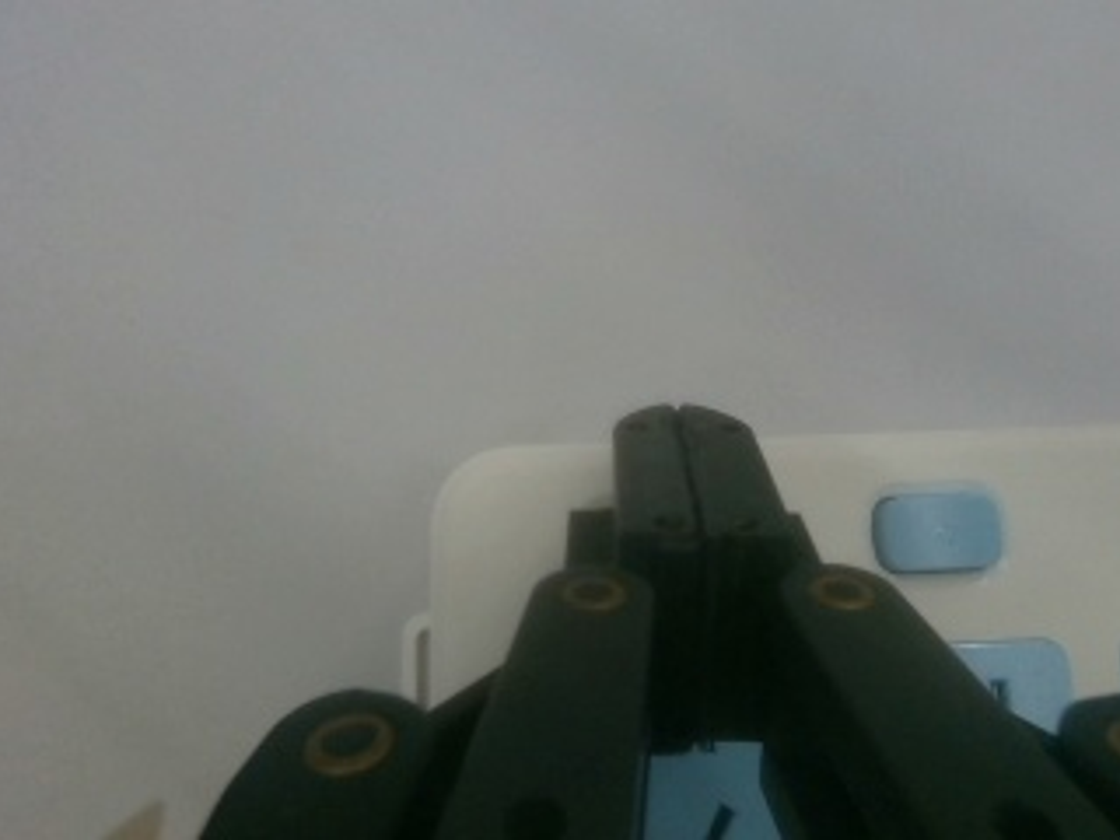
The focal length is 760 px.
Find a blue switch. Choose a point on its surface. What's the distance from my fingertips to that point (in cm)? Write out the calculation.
Where the fingertips would meet: at (668, 464), depth ≈ 11.2 cm
Blue switch: at (936, 530), depth ≈ 11.1 cm
Forward = object depth − fingertip depth = 11.1 − 11.2 = -0.1 cm
Right of the fingertips ≈ 3.9 cm
Down from the fingertips ≈ 1.0 cm
Straight-line distance = √(forward² + right² + down²) = √((-0.1)² + 3.9² + 1.0²) = 4.0 cm
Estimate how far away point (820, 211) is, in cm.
15.6
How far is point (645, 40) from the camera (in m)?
0.162
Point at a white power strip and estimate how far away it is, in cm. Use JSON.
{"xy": [1093, 474], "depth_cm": 11.6}
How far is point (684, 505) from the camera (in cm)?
8.3
